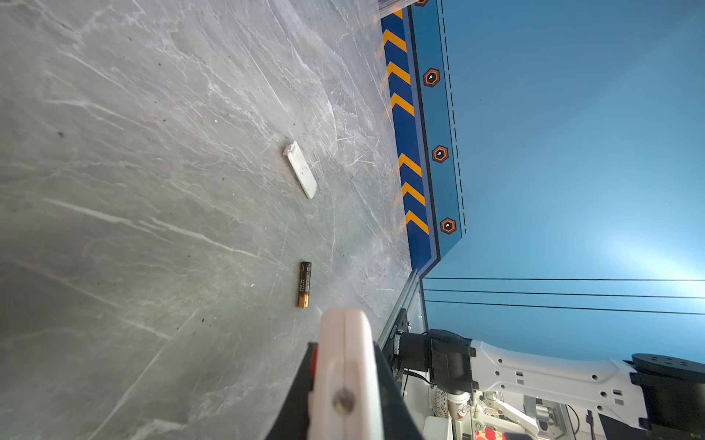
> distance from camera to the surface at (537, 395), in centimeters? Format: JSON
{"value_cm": 36.4}
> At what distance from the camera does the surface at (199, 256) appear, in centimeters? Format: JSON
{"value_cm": 16.5}
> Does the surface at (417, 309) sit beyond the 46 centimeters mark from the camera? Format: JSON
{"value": true}
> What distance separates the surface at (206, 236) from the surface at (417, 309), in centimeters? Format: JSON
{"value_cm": 69.3}
